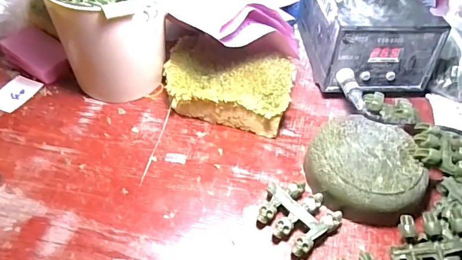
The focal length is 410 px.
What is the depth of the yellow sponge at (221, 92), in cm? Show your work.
Edge pixels: (164, 87), (293, 86)
Real size ≈ 13.6 cm
Size in the image = √((293 − 164)² + (87 − 86)²) = 129 px
Distance from the camera = focal length × real size ÷ size in the image = 410 × 13.6 ÷ 129 = 43.2 cm
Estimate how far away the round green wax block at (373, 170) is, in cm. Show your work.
Edge pixels: (303, 171), (429, 172)
Real size ≈ 11.4 cm
Size in the image = √((429 − 303)² + (172 − 171)²) = 126 px
Distance from the camera = focal length × real size ÷ size in the image = 410 × 11.4 ÷ 126 = 37.1 cm
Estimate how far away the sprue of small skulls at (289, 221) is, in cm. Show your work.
Edge pixels: (269, 182), (324, 234)
Real size ≈ 6.4 cm
Size in the image = √((324 − 269)² + (234 − 182)²) = 76 px
Distance from the camera = focal length × real size ÷ size in the image = 410 × 6.4 ÷ 76 = 34.5 cm
